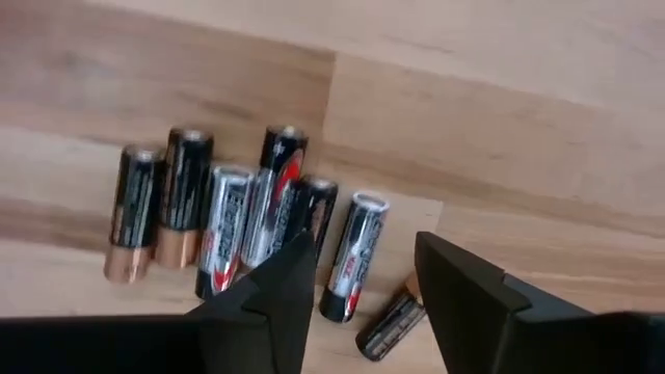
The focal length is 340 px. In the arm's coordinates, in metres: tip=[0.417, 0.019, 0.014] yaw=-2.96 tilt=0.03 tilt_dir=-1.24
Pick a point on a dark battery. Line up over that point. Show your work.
Dark battery: pixel (190, 141)
Where the gripper would land: (368, 227)
Gap right in the image ≈ -0.058 m
Gap up in the image ≈ 0.031 m
Image right, in the arm's axes = (cos(yaw), sin(yaw)) = (cos(-2.96), sin(-2.96)) = (-0.984, -0.181)
Image up, in the arm's axes = (-sin(yaw), cos(yaw)) = (0.181, -0.984)
Move = gap right × image right + gap up × image up = -0.058 × (-0.984, -0.181) + 0.031 × (0.181, -0.984) = (0.063, -0.020) m
Goal = tip + move = (0.417, 0.019) + (0.063, -0.020) = (0.480, -0.001) m
Length of the move = √(0.063² + (-0.020)²) = 0.066 m
Lined up to begin with (within 0.02 m)? 0.066 ≥ 0.02, so no
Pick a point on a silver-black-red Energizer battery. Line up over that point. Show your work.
Silver-black-red Energizer battery: pixel (285, 143)
Where the gripper would land: (368, 227)
Gap right in the image ≈ -0.028 m
Gap up in the image ≈ 0.031 m
Image right, in the arm's axes = (cos(yaw), sin(yaw)) = (cos(-2.96), sin(-2.96)) = (-0.984, -0.181)
Image up, in the arm's axes = (-sin(yaw), cos(yaw)) = (0.181, -0.984)
Move = gap right × image right + gap up × image up = -0.028 × (-0.984, -0.181) + 0.031 × (0.181, -0.984) = (0.033, -0.025) m
Goal = tip + move = (0.417, 0.019) + (0.033, -0.025) = (0.450, -0.006) m
Length of the move = √(0.033² + (-0.025)²) = 0.041 m
Lined up to begin with (within 0.02 m)? 0.041 ≥ 0.02, so no
